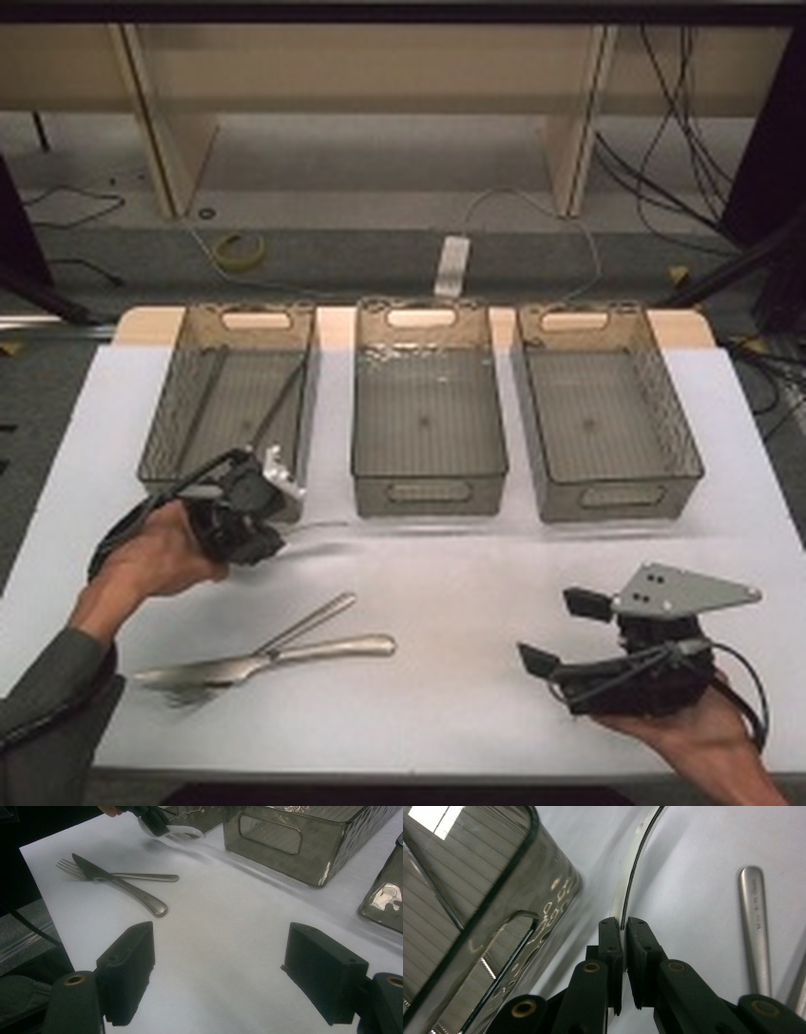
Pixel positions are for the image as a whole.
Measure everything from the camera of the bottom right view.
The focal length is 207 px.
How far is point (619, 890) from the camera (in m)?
0.13
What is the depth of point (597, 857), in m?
0.14
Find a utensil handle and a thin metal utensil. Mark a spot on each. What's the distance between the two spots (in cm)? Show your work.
Utensil handle: pixel (756, 930), depth ≈ 12.3 cm
Thin metal utensil: pixel (631, 867), depth ≈ 13.3 cm
Gap in the image plane ≈ 8.4 cm
Depth gap = 13.3 - 12.3 = 1.0 cm
Distance = sqrt(gap in the image plane^2 + depth gap^2) = sqrt(8.4^2 + 1.0^2) = 8.5 cm
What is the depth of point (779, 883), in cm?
12.4
